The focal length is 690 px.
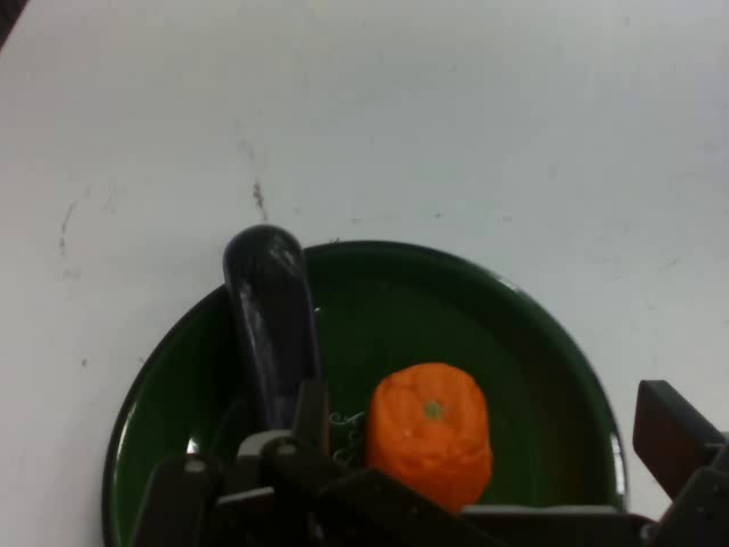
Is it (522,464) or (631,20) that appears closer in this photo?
(522,464)

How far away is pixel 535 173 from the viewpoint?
0.42 m

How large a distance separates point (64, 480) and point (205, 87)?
10.51 inches

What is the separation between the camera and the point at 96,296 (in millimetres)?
386

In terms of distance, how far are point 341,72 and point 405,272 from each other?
0.18 meters

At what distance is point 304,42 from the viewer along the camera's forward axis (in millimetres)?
491

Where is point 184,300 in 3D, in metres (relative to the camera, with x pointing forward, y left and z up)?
(0.381, 0.099, -0.015)

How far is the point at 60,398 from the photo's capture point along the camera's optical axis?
354 mm

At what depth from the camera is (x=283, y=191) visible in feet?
1.38

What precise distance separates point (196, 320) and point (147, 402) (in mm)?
43

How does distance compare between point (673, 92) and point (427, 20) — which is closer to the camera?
point (673, 92)

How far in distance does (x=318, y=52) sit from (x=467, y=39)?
104mm

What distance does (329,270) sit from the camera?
0.35m

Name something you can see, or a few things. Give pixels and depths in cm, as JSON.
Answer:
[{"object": "green plate", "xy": [537, 341], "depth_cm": 32.7}, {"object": "eggplant", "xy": [271, 319], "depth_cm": 30.8}, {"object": "orange fruit", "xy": [432, 431], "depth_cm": 28.3}]

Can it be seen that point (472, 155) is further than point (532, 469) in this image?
Yes

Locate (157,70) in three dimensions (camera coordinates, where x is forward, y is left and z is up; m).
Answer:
(0.484, 0.144, 0.141)

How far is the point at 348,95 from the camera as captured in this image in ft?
1.51

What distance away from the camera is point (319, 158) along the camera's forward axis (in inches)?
17.02
